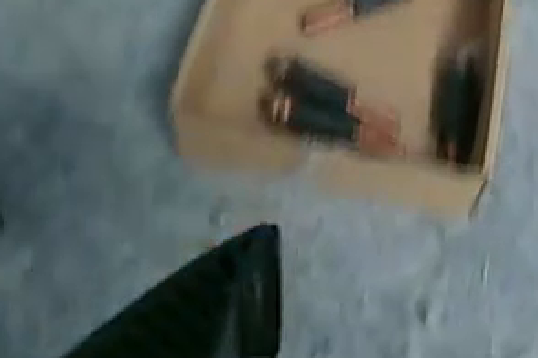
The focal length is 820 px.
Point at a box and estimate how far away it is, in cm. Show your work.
Pixel: (326, 154)
Opposite edges: (196, 19), (506, 84)
Size in the image = √((506 − 196)² + (84 − 19)²) = 317 px
Physical size ≈ 15.7 cm
Distance = focal length × physical size / size in the image = 820 × 15.7 / 317 = 40.6 cm
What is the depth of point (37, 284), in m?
0.38
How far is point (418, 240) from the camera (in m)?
0.40
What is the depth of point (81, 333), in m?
0.36
